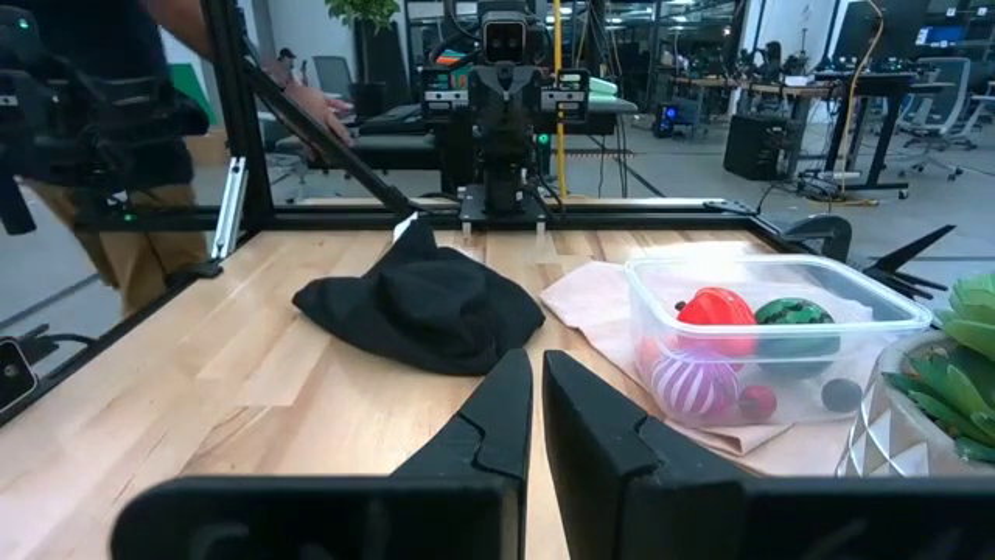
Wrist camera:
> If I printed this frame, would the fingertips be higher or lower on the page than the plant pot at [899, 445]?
In the frame, the fingertips appear higher than the plant pot at [899, 445].
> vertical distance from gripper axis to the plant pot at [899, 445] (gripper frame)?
In the wrist camera image, the vertical offset of the plant pot at [899, 445] from the gripper's pointing line is 0.053 m down.
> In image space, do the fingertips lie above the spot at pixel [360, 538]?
Yes.
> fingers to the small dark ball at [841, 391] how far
Straight-line range from the fingertips to the small dark ball at [841, 391]: 0.296 m.
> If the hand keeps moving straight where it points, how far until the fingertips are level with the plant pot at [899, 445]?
The plant pot at [899, 445] lies ahead of the gripper tips, along the gripper axis, by 0.043 m.
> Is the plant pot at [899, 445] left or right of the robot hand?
Measured against the claw, the plant pot at [899, 445] lies right.
